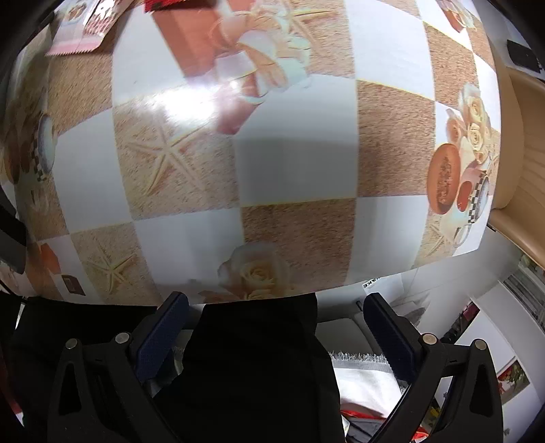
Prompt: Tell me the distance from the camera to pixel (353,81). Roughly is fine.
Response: 86 mm.

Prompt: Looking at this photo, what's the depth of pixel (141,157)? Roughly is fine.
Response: 94 mm.

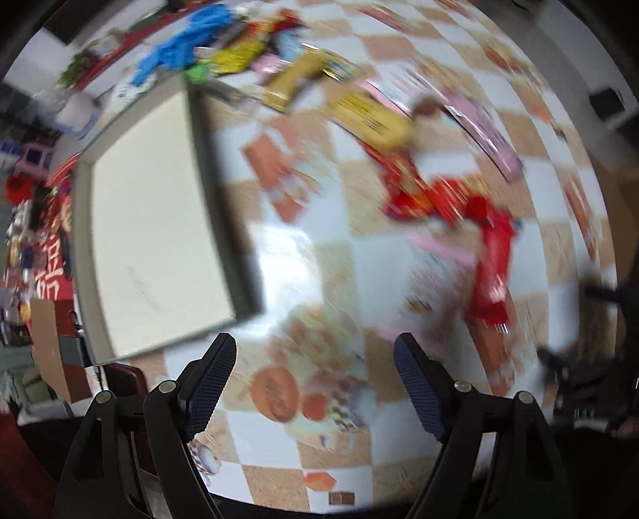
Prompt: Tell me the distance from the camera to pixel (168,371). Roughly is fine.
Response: 216 mm.

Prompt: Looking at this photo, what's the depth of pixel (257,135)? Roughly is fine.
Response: 221 mm.

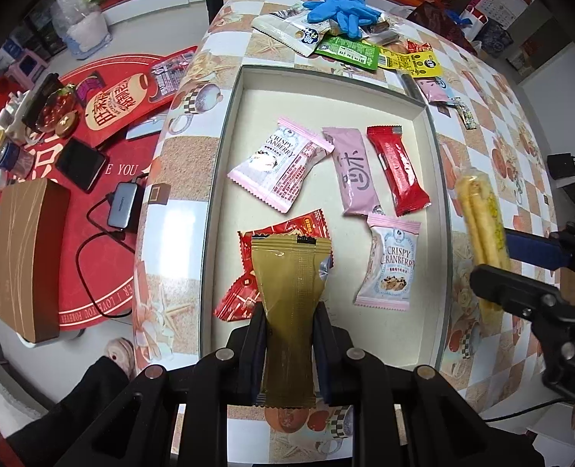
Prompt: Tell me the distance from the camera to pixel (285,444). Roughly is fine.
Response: 161 mm.

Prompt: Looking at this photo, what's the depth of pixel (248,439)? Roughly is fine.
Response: 159 mm.

